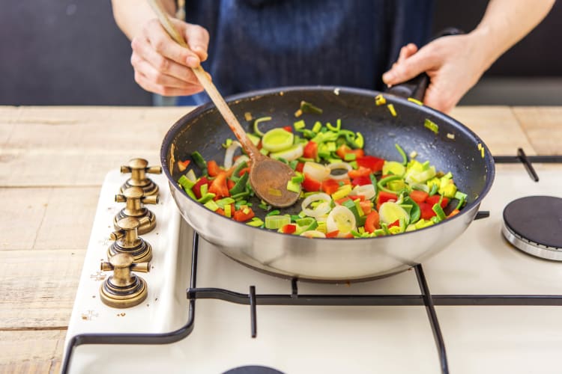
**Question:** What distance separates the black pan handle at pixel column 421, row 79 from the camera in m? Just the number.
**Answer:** 1.031

